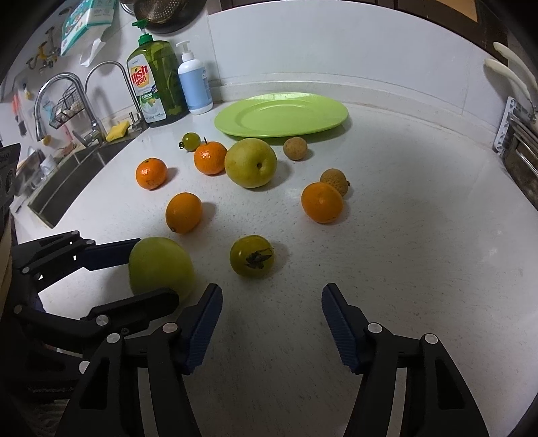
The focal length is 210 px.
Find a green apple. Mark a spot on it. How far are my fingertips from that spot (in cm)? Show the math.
Where the fingertips would meet: pixel (273, 288), depth ≈ 12.9 cm
Green apple: pixel (251, 160), depth ≈ 17.6 cm
Forward = object depth − fingertip depth = 17.6 − 12.9 = 4.7 cm
Right of the fingertips ≈ -1.9 cm
Down from the fingertips ≈ -9.9 cm
Straight-line distance = √(forward² + right² + down²) = √(4.7² + (-1.9)² + (-9.9)²) = 11.1 cm
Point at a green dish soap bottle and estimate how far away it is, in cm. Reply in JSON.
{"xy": [165, 93], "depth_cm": 34.1}
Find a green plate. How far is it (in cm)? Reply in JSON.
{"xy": [277, 114], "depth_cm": 32.3}
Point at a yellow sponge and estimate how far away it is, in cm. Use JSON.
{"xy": [118, 131], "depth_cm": 47.7}
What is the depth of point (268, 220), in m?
0.180
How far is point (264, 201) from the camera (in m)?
0.195
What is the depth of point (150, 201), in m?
0.219
